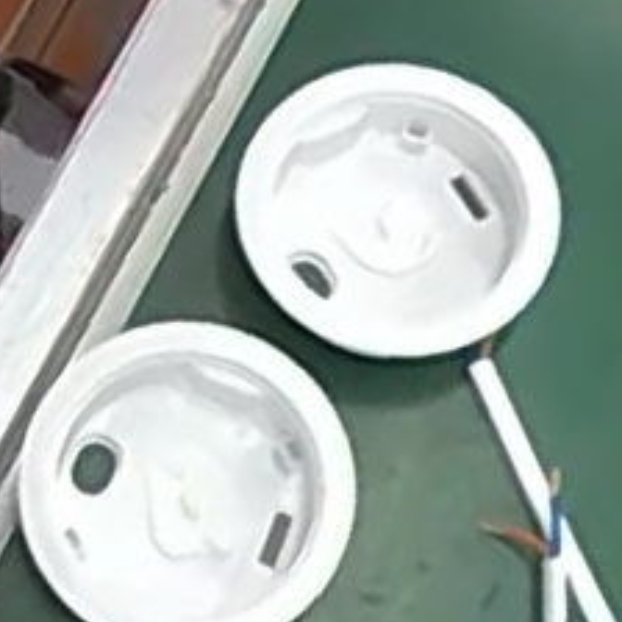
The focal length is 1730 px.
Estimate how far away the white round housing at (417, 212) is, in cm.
41.2
